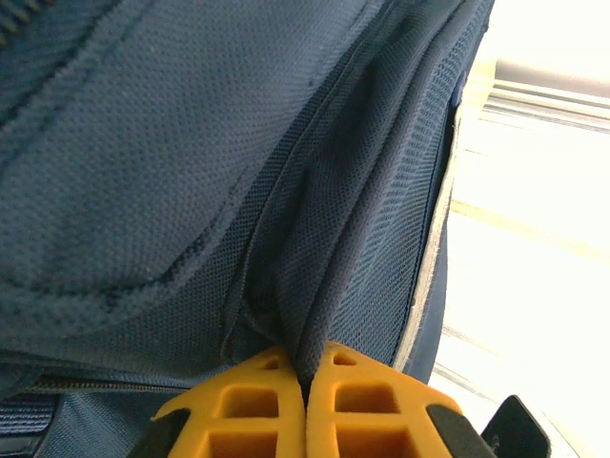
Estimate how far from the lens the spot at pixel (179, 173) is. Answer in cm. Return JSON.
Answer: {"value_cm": 6.4}
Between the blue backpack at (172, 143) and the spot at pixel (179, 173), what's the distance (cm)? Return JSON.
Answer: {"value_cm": 0.5}
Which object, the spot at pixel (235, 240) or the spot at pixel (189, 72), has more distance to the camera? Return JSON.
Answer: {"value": "spot at pixel (235, 240)"}
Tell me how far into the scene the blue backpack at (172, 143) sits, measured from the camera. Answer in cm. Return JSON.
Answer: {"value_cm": 6.2}
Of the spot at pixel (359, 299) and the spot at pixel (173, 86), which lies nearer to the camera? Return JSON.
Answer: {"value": "spot at pixel (173, 86)"}
